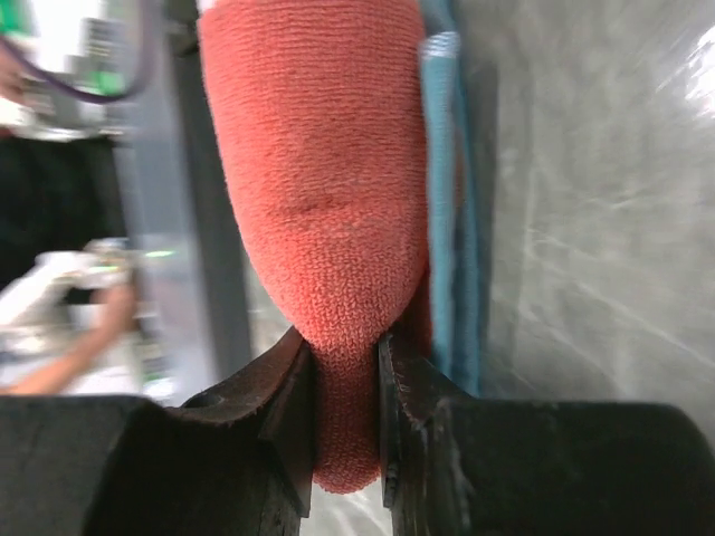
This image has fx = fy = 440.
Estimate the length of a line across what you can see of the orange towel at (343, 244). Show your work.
Real size ≈ 4.8 cm
Edge pixels: (245, 247), (427, 242)
Apparent size = √((427 − 245)² + (247 − 242)²) = 182 px
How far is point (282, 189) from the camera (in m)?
0.102
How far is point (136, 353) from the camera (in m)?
0.937
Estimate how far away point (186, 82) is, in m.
0.325
